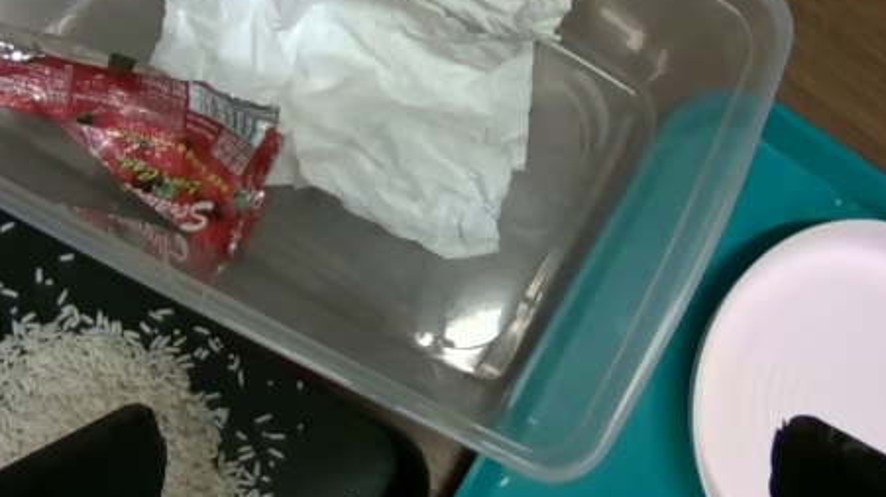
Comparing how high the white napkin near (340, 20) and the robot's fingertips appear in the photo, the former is higher.
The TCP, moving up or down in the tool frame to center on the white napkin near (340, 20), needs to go 3 cm up.
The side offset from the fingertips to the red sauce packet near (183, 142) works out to 12 cm left.
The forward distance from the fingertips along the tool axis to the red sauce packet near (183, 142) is 18 cm.
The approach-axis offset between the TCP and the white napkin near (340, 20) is 21 cm.
